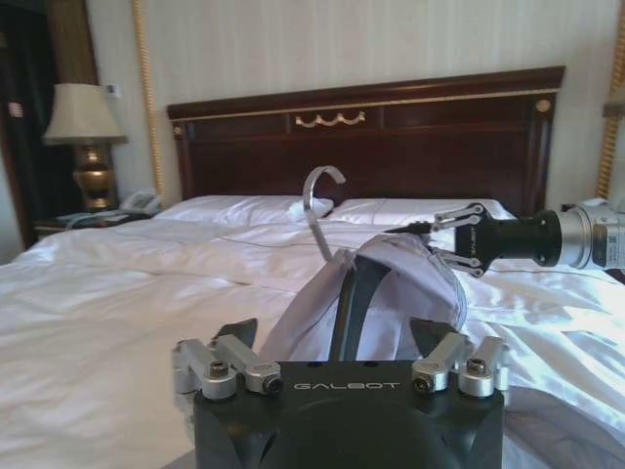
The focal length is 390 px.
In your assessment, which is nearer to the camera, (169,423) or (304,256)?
(169,423)

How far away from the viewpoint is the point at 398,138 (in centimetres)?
178.6

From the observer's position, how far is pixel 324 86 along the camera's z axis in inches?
75.27

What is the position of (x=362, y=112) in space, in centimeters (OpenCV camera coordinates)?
(22.8, -60.0, 181.8)

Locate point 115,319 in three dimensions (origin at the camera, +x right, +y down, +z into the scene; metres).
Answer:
(-0.428, 0.173, 0.823)

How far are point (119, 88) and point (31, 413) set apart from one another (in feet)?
7.73

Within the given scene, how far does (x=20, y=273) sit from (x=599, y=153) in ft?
7.14

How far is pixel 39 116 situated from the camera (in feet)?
10.07

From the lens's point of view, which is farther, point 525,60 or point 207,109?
point 207,109

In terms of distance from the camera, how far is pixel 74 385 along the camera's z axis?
23.10 inches

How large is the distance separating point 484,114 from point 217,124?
4.471ft

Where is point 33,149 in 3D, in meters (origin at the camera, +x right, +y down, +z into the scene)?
(-2.256, -0.729, 3.063)

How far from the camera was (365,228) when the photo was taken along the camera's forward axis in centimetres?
124.1

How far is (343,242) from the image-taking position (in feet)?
3.66

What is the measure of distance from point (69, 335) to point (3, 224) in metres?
3.04

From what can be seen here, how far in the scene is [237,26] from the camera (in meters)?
2.01

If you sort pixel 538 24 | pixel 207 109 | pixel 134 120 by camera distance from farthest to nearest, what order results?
pixel 134 120
pixel 207 109
pixel 538 24

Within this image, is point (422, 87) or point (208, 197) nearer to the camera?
point (422, 87)

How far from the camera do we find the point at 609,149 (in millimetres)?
1523

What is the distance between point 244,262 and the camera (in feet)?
3.41

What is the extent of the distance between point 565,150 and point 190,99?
1.92 m

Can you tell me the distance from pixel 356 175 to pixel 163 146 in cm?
126.0

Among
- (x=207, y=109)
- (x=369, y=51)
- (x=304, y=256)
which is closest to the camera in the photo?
(x=304, y=256)
